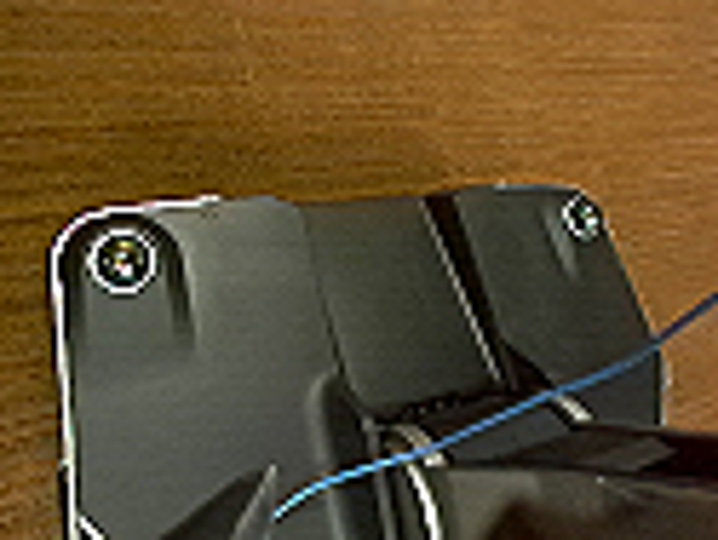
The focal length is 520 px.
Input: What is the depth value of the surface at (318, 341) (centimeters)?
Output: 48.3
Input: How far is the surface at (571, 330) away from the surface at (600, 514) (centimeters)?
Output: 36.3
Input: Give me the range from the camera to the surface at (571, 330). (in centimeters)
Output: 60.7
Input: The surface at (353, 307): how much farther than the surface at (600, 514) (centimeters)?
Output: 28.0
